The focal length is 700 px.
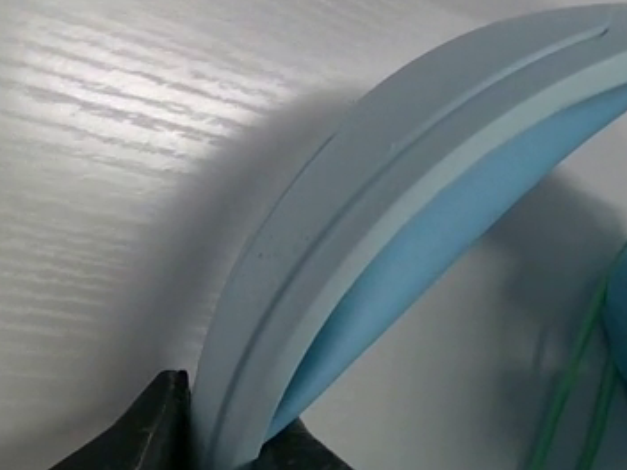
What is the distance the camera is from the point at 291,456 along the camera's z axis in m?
0.09

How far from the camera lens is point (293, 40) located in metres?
0.16

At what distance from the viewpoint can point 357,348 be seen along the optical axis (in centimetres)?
11.0

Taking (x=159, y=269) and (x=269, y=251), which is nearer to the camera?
(x=269, y=251)

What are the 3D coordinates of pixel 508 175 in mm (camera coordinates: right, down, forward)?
(30, -9, 114)

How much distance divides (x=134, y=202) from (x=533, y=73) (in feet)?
0.26

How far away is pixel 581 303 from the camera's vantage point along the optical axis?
0.21 meters

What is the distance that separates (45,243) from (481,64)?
0.278 feet

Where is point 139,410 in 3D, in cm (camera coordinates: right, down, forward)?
(-3.0, 3.0, 11.4)

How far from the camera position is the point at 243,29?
156 mm

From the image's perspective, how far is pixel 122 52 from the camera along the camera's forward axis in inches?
5.60

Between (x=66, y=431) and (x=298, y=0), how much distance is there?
4.21 inches

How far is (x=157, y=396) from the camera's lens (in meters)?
0.12

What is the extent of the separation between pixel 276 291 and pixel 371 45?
9.4cm

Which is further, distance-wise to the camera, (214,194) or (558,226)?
(558,226)

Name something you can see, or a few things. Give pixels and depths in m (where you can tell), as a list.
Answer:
- wide blue headband (383, 178): 0.099 m
- thin green cable (567, 387)

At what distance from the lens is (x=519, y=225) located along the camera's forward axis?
19.7 centimetres

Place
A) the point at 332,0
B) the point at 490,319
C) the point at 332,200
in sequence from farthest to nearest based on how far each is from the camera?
the point at 490,319 > the point at 332,0 > the point at 332,200
